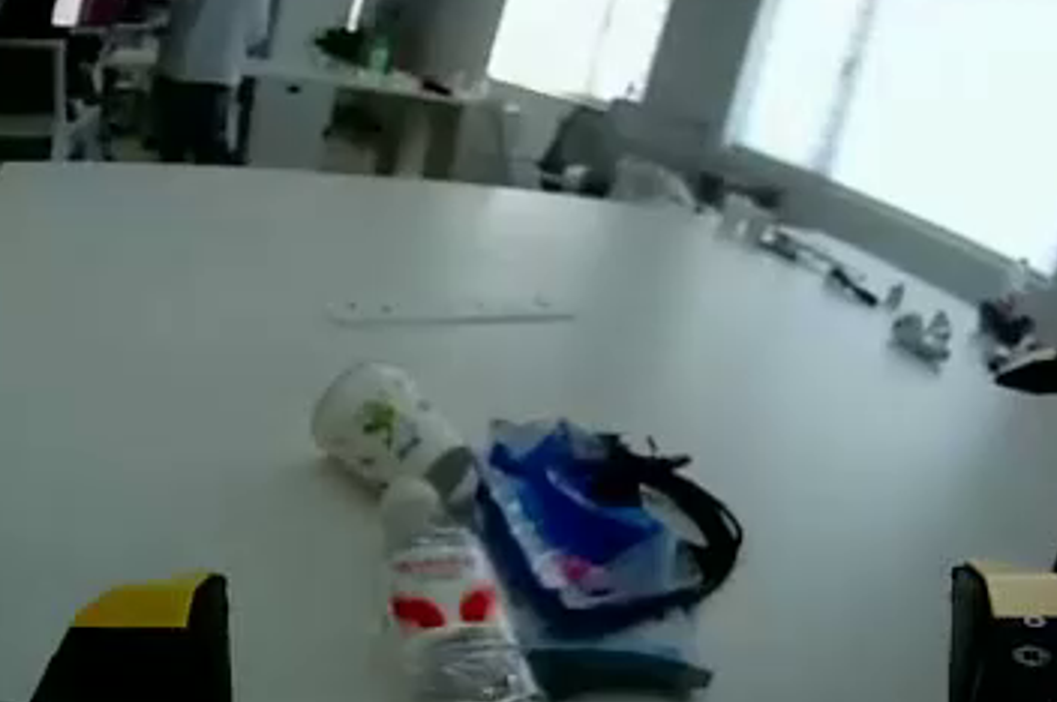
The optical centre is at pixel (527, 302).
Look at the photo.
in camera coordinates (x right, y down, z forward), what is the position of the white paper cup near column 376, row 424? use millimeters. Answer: (-112, 65, 351)
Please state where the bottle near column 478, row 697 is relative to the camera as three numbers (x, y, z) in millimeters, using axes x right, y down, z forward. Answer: (-35, 147, 209)
